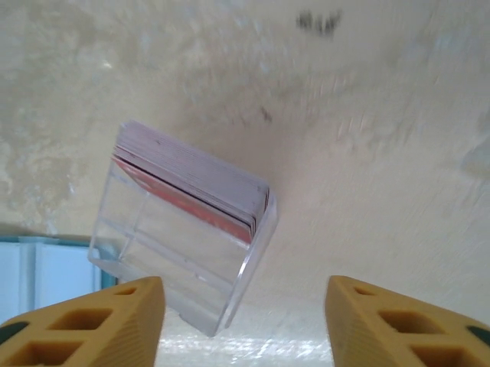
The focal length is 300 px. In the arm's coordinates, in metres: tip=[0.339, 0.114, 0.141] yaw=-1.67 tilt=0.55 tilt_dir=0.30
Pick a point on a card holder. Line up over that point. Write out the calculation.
Card holder: pixel (187, 197)
Where the gripper would land: (288, 234)
Error right in the image: about -0.042 m
Error up in the image: about 0.028 m
Image right, in the arm's axes = (cos(yaw), sin(yaw)) = (cos(-1.67), sin(-1.67)) = (-0.099, -0.995)
Image up, in the arm's axes = (-sin(yaw), cos(yaw)) = (0.995, -0.099)
Move = error right * image right + error up * image up = -0.042 * (-0.099, -0.995) + 0.028 * (0.995, -0.099) = (0.032, 0.039) m
Target = tip + move = (0.339, 0.114) + (0.032, 0.039) = (0.371, 0.153) m
Length of the move = sqrt(0.032^2 + 0.039^2) = 0.050 m
Lined up already (within 0.02 m)? 0.050 >= 0.02, so no
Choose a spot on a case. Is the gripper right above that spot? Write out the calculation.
Case: pixel (176, 256)
Where the gripper would land: (288, 234)
Error right in the image: about -0.089 m
Error up in the image: about -0.021 m
Image right, in the arm's axes = (cos(yaw), sin(yaw)) = (cos(-1.67), sin(-1.67)) = (-0.099, -0.995)
Image up, in the arm's axes = (-sin(yaw), cos(yaw)) = (0.995, -0.099)
Move = error right * image right + error up * image up = -0.089 * (-0.099, -0.995) + (-0.021) * (0.995, -0.099) = (-0.012, 0.091) m
Target = tip + move = (0.339, 0.114) + (-0.012, 0.091) = (0.327, 0.205) m
Length of the move = sqrt((-0.012)^2 + 0.091^2) = 0.092 m
Lined up (within 0.02 m)? 0.092 >= 0.02, so no
